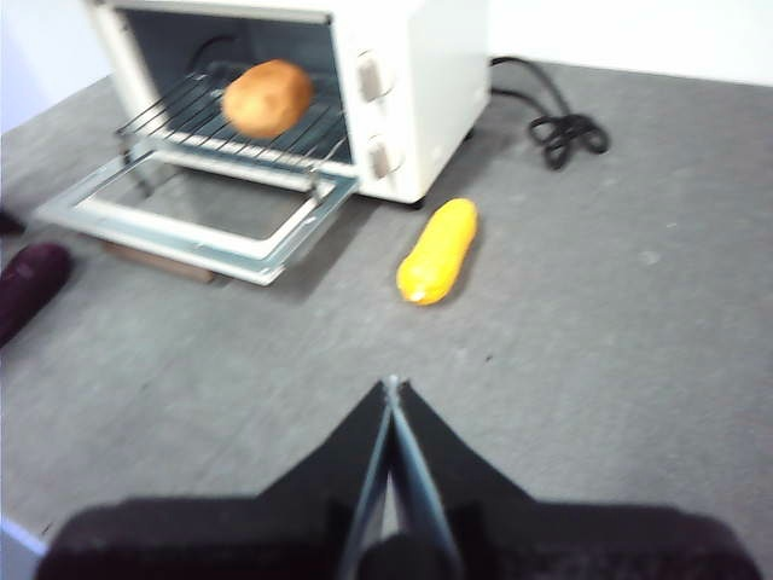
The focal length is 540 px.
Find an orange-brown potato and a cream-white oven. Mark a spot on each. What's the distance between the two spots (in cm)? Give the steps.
Orange-brown potato: at (267, 97), depth: about 49.7 cm
Cream-white oven: at (429, 71), depth: about 47.2 cm
Offset across the image: about 14.6 cm
Depth offset = 49.7 - 47.2 = 2.5 cm
Straight-line distance = sqrt(offset across the image^2 + depth offset^2) = sqrt(14.6^2 + 2.5^2) = 14.8 cm
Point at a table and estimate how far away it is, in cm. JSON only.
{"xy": [629, 337], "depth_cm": 42.6}
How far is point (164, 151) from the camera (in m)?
0.627
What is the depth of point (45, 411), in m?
0.432
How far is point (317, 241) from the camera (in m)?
0.549
